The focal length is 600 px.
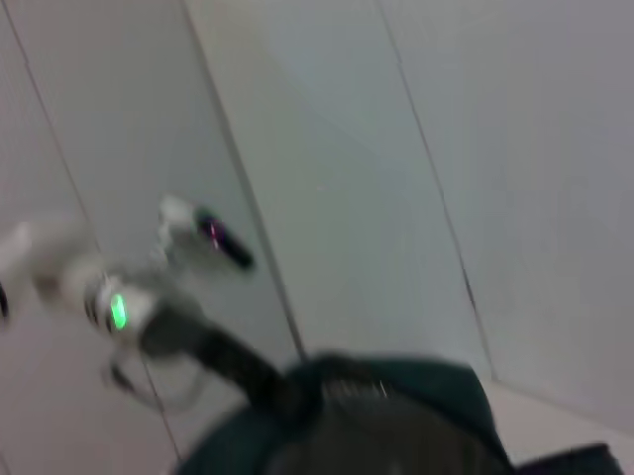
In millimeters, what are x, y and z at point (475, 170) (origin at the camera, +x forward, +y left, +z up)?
(625, -158, 72)

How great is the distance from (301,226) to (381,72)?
1.565 feet

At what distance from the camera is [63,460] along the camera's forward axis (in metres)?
1.395

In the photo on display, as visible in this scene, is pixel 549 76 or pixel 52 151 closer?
pixel 549 76

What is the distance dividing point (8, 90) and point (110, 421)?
76.8 centimetres

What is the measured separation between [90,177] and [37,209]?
0.422 feet

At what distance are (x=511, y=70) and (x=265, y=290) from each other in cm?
99.4

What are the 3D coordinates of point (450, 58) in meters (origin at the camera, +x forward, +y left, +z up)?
(0.599, -0.125, 0.180)

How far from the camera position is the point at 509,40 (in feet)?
1.715

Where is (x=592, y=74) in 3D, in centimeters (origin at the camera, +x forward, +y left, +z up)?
(46.5, -20.6, 12.7)

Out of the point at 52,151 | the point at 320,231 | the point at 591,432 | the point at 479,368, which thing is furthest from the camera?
the point at 52,151

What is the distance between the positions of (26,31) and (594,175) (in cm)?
121.7

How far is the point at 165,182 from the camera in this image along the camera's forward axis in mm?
1356

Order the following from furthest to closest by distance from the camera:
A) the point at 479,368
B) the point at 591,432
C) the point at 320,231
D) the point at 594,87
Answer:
the point at 320,231 > the point at 479,368 > the point at 591,432 > the point at 594,87

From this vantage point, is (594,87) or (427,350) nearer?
(594,87)

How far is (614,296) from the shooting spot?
1.734 feet

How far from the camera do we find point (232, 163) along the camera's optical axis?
4.553 feet

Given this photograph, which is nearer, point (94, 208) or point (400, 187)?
point (400, 187)

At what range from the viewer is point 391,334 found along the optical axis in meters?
0.953

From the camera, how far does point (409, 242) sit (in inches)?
31.43

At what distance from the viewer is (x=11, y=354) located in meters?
1.332

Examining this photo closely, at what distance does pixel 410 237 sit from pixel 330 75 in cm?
25.1

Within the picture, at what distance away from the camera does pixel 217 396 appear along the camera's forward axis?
58.29 inches
